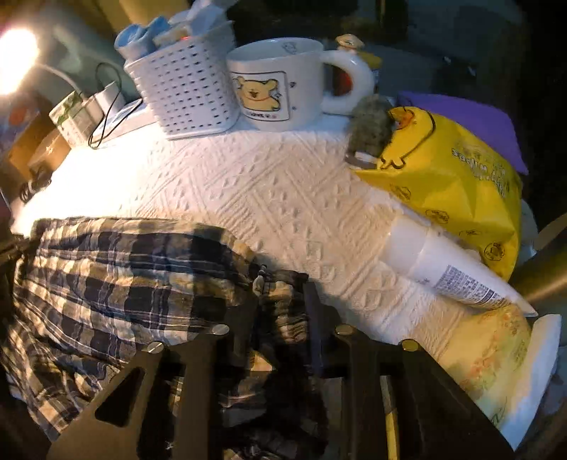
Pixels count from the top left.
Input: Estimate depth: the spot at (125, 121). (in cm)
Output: 24.3 cm from the camera.
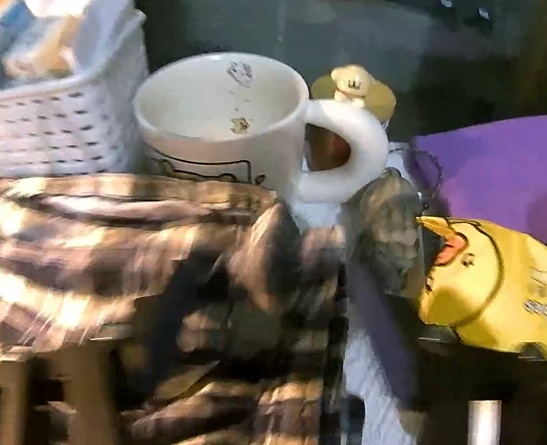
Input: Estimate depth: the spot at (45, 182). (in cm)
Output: 15.5 cm from the camera.
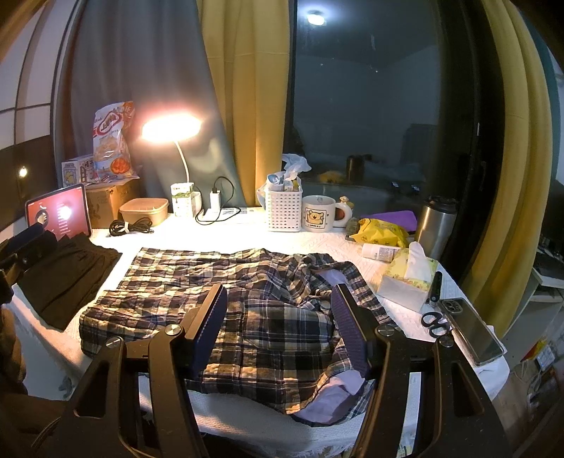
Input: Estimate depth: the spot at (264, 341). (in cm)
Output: 24.0 cm from the camera.
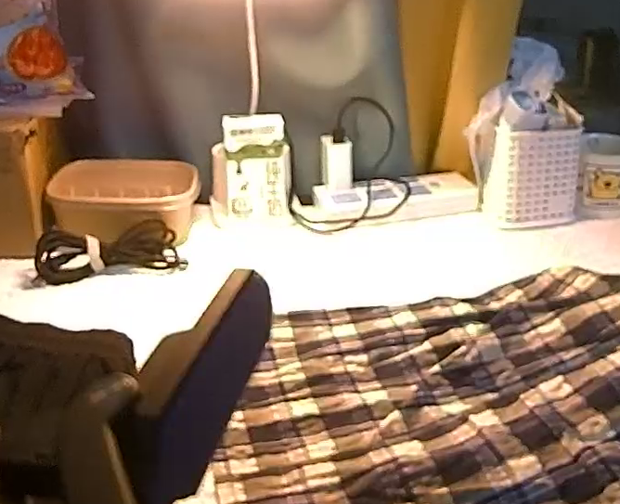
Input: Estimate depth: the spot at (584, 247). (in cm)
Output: 55.0 cm from the camera.
